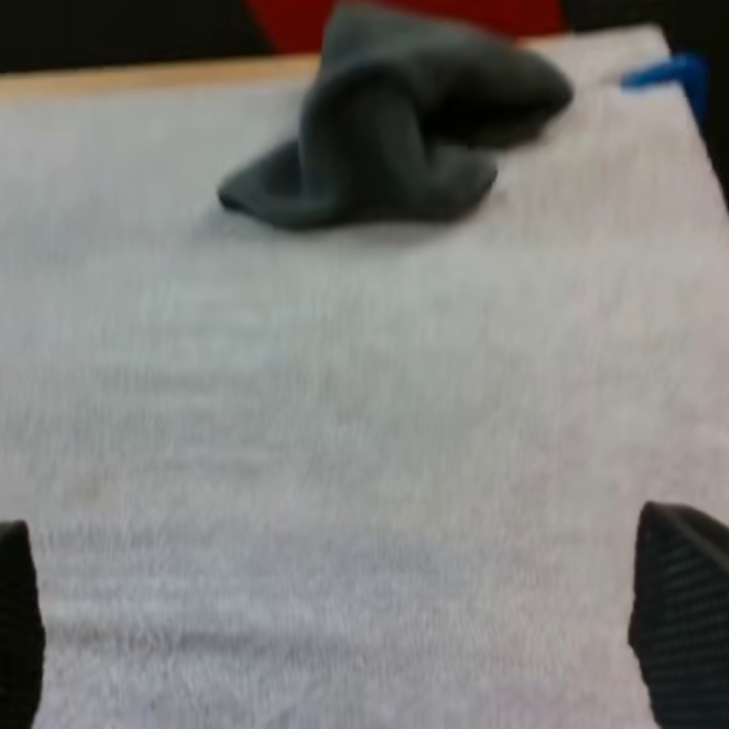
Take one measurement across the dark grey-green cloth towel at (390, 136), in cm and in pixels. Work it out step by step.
Real span ≈ 11.3 cm
Endpoints: (313, 86), (482, 197)
Apparent span = √((482 − 313)² + (197 − 86)²) = 202 px
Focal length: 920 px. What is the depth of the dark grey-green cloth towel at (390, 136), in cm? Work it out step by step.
Depth = focal length × real span / apparent span = 920 × 11.3 / 202 = 51.5 cm
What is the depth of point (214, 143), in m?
0.624
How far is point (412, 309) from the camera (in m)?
0.482
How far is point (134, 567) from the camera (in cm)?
39.1
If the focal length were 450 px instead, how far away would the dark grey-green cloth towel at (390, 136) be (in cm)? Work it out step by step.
Depth = focal length × real span / apparent span = 450 × 11.3 / 202 = 25.2 cm
